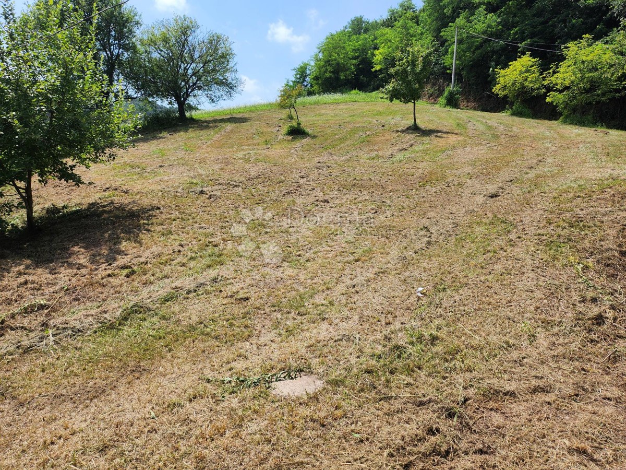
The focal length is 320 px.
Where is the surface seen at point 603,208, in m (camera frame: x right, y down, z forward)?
(6.34, -0.58, 6.94)

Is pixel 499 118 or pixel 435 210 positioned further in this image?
pixel 499 118

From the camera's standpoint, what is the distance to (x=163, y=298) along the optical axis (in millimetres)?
5996

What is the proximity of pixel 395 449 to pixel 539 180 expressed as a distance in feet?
31.1

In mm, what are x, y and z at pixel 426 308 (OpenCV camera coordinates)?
(1880, 1223, 5266)

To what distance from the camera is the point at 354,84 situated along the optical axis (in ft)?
200

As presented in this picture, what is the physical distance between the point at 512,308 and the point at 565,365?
1.12 meters

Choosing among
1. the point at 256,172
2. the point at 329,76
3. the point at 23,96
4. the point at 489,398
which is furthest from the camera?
the point at 329,76

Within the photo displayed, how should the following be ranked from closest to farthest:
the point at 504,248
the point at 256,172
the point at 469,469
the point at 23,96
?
1. the point at 469,469
2. the point at 504,248
3. the point at 23,96
4. the point at 256,172

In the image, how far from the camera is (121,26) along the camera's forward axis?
30.8 metres

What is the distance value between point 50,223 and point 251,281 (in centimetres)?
735

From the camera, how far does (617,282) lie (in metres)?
5.07

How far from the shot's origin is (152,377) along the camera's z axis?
14.0 ft

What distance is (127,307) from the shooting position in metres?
5.75

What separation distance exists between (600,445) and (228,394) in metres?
3.88

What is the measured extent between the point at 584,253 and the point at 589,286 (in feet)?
3.13

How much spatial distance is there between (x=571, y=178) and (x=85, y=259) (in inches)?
510

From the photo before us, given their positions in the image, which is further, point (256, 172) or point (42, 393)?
point (256, 172)

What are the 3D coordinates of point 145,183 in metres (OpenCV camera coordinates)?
(-6.93, -2.13, 13.17)

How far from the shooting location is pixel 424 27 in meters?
51.8

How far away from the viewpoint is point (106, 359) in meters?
4.62

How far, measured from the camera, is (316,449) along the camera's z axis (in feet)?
10.5
